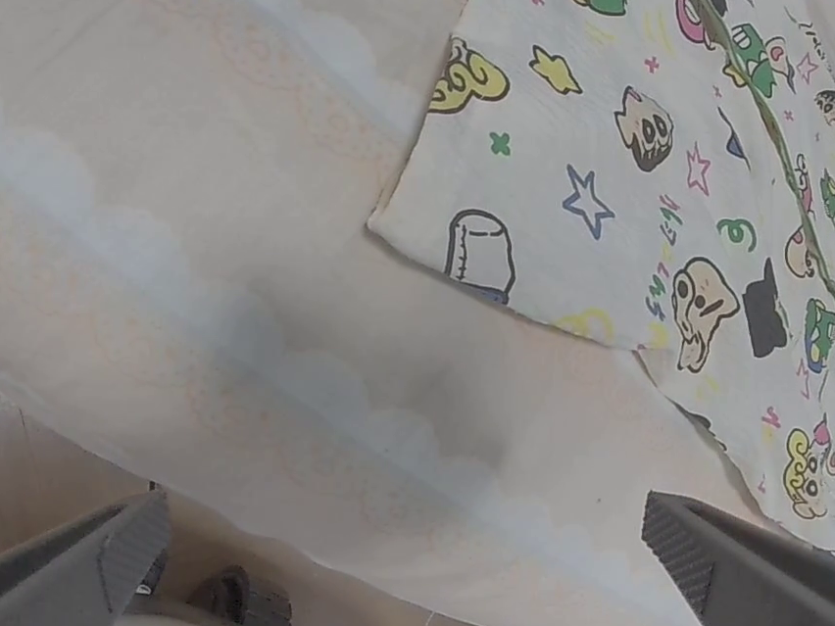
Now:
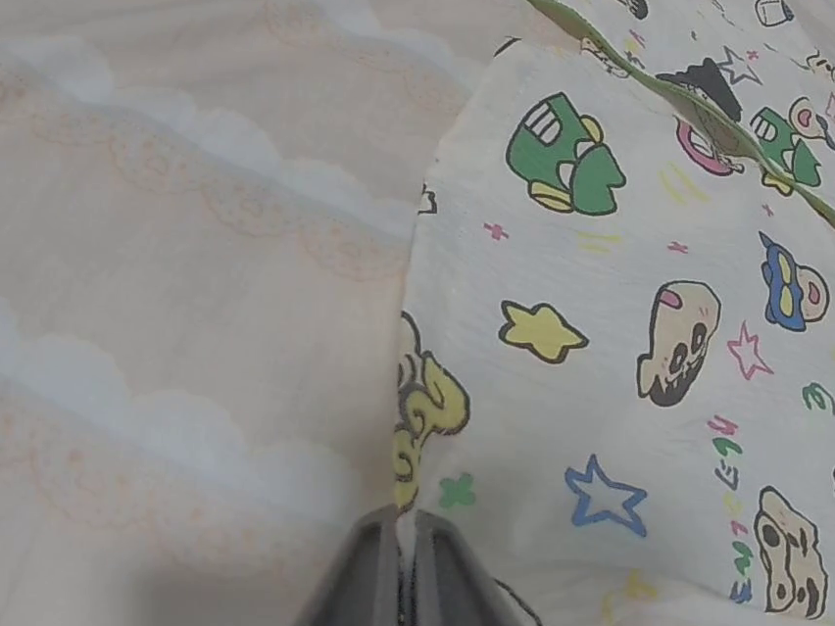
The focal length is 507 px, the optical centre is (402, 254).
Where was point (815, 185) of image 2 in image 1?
[765, 95]
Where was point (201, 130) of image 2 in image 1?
out of view
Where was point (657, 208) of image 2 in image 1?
[642, 34]
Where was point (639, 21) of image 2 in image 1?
out of view
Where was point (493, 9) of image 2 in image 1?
out of view
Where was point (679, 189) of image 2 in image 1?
[659, 30]
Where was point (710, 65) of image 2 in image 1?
out of view
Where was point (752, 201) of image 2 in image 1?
[712, 72]
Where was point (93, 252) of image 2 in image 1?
out of view
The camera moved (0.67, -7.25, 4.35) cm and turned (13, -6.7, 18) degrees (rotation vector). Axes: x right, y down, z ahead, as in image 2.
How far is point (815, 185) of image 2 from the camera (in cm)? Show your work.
Match in image 1: (765, 95)
Lens distortion: too large to triangulate
Estimated depth ≈ 22.0 cm
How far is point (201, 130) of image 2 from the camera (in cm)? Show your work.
Match in image 1: out of view, so can't triangulate
Estimated depth ≈ 13.9 cm
